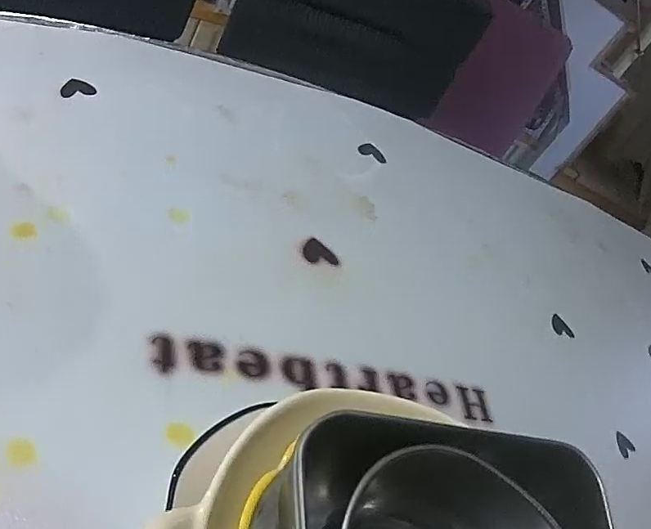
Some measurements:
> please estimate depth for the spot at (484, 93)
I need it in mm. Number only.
2045
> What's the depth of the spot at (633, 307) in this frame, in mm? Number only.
627
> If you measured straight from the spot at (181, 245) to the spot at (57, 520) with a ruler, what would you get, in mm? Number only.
187
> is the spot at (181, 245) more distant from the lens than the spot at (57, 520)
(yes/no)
Yes
